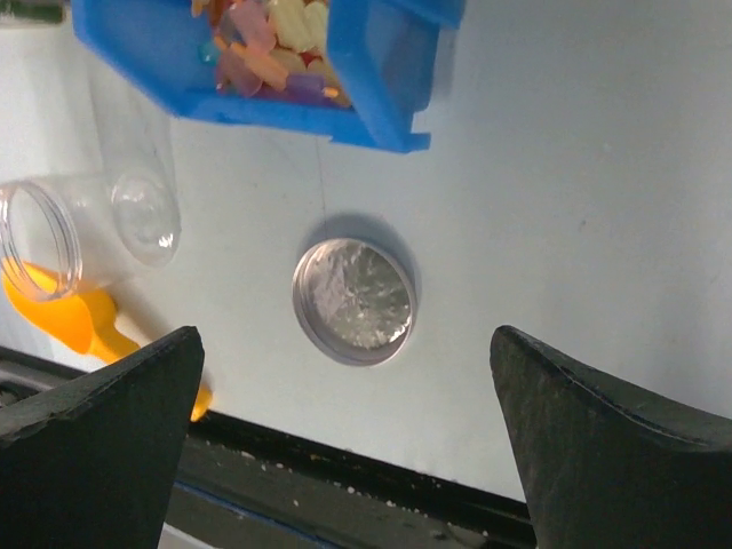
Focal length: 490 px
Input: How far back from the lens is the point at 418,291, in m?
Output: 0.301 metres
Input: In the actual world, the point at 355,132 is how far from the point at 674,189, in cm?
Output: 14.8 centimetres
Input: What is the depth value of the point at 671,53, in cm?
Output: 21.6 centimetres
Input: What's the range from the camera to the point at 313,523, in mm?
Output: 394 millimetres
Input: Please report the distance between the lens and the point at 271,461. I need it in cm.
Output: 40.3 centimetres
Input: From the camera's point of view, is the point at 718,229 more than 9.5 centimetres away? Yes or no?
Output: yes
